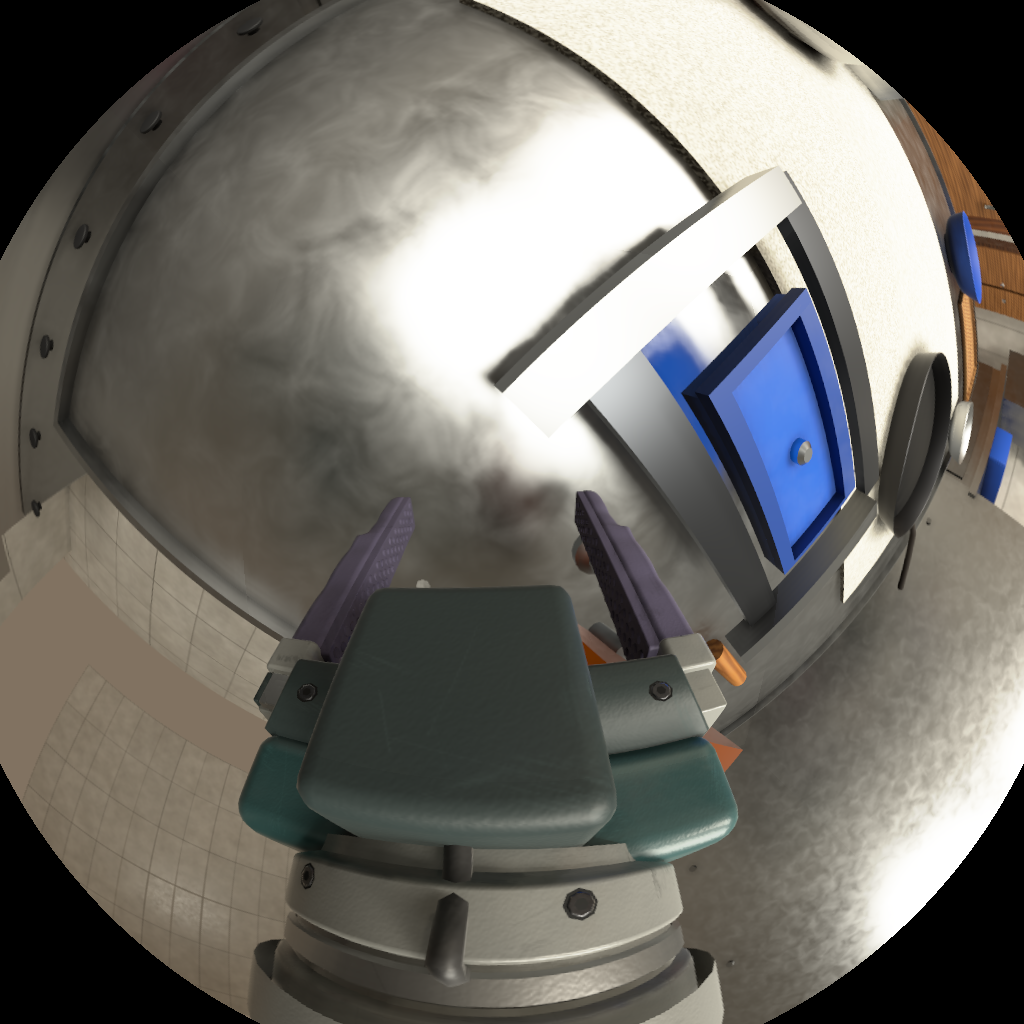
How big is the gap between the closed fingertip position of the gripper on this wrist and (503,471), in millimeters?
102

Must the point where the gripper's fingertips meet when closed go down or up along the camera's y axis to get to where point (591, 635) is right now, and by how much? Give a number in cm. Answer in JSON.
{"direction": "down", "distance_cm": 8.3}

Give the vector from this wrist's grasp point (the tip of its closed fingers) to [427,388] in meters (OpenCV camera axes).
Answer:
(-0.051, -0.086, 0.060)

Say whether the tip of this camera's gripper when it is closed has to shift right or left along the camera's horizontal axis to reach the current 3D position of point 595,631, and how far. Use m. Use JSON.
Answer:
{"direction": "right", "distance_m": 0.069}

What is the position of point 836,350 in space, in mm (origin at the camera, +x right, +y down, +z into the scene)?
(280, -139, 178)

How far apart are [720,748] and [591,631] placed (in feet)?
0.463

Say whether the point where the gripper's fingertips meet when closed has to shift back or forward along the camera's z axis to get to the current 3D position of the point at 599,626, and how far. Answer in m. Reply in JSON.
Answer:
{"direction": "forward", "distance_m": 0.066}

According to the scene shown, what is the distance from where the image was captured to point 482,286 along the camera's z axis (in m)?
0.201

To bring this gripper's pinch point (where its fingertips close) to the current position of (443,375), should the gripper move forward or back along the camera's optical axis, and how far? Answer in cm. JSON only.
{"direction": "forward", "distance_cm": 5.7}

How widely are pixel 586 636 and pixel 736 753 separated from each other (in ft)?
0.352

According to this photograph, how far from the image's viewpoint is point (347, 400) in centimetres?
22.1

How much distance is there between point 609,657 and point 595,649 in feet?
0.044

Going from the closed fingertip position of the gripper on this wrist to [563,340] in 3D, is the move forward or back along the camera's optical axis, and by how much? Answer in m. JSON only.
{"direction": "back", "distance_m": 0.033}

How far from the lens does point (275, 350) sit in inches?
7.57

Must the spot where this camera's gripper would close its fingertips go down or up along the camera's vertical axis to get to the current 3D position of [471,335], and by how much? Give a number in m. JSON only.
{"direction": "up", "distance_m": 0.121}

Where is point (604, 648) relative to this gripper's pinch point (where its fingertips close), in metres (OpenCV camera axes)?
(0.063, 0.081, 0.017)

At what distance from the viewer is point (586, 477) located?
0.916ft

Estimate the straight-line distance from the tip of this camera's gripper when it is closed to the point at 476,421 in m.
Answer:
0.102

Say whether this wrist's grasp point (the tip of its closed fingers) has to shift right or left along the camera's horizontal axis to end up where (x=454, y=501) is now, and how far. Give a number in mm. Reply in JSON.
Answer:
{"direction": "left", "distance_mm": 37}

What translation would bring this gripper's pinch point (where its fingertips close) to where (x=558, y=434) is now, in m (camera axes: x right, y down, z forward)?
(0.045, -0.058, 0.090)
